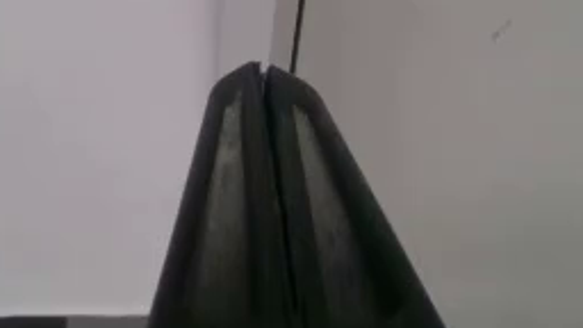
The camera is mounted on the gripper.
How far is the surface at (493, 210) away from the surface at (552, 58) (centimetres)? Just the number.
9.1
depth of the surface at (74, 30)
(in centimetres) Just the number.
55.0
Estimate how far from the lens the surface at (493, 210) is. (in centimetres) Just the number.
36.2
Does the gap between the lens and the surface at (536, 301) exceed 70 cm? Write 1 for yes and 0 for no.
0
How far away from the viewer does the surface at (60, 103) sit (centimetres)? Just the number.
59.8
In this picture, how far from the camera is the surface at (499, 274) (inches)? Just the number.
15.9
